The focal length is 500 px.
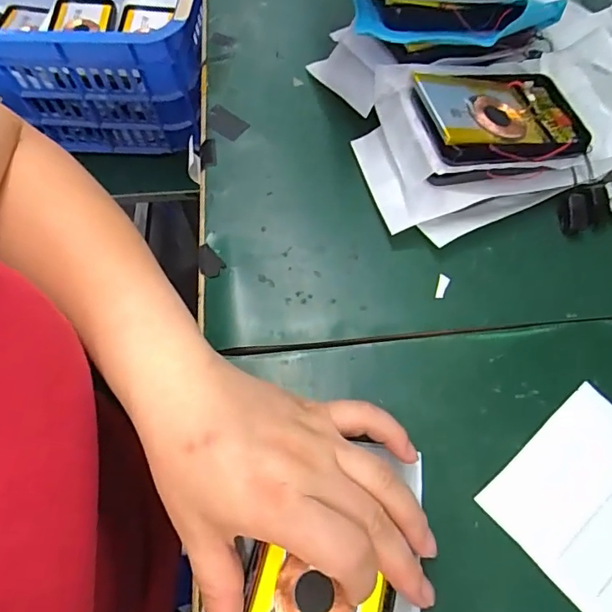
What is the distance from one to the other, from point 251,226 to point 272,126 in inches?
3.87

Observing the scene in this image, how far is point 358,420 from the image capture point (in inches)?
10.00

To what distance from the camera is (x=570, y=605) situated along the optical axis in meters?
0.243

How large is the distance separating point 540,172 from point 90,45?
46.0 cm

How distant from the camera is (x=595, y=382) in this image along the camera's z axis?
0.291 meters

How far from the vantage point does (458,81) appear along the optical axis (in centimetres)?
33.9

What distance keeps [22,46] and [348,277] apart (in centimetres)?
46.7

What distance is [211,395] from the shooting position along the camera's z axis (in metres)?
0.244

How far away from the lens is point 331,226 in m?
0.348

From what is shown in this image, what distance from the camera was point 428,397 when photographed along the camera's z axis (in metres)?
0.293

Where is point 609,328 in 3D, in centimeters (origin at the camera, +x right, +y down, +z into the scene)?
(18.9, 1.4, 30.8)

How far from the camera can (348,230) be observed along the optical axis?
34.6 cm

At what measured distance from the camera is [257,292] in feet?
1.074

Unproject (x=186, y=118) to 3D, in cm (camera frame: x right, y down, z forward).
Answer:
(-14.6, -23.0, 60.6)

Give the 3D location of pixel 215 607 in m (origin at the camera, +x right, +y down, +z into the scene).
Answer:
(-0.041, 0.136, 0.223)

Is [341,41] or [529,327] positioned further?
[341,41]

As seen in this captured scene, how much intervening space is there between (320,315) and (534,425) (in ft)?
0.461

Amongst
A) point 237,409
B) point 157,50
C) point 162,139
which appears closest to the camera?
point 237,409

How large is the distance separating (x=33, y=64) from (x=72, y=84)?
0.139 feet

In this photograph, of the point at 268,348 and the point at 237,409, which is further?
the point at 268,348

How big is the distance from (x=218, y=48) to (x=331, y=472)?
14.77 inches

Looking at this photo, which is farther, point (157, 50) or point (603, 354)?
point (157, 50)

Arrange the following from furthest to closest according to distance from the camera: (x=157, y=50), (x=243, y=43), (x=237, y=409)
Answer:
(x=157, y=50)
(x=243, y=43)
(x=237, y=409)
